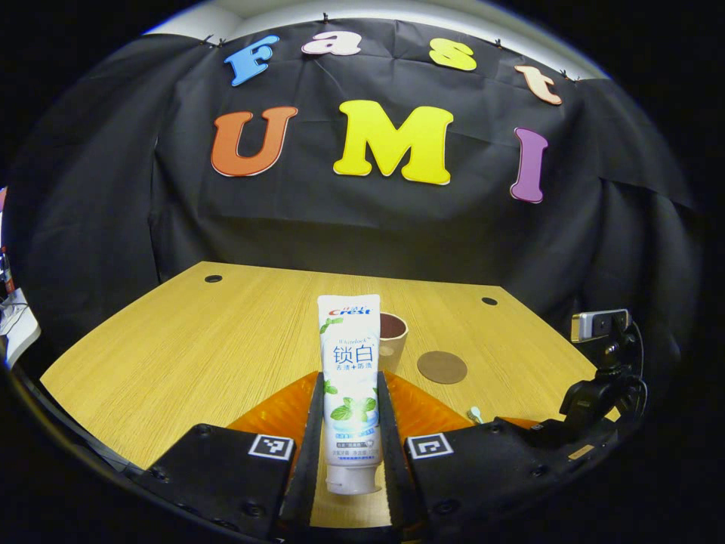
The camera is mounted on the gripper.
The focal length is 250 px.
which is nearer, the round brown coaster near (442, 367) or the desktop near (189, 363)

the desktop

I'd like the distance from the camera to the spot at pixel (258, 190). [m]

approx. 0.632 m

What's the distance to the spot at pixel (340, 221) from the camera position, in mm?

approx. 678 mm

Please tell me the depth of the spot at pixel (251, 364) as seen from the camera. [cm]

approx. 30.9 cm

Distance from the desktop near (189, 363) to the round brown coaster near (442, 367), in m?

approx. 0.399 m

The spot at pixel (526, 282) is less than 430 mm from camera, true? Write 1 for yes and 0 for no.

0

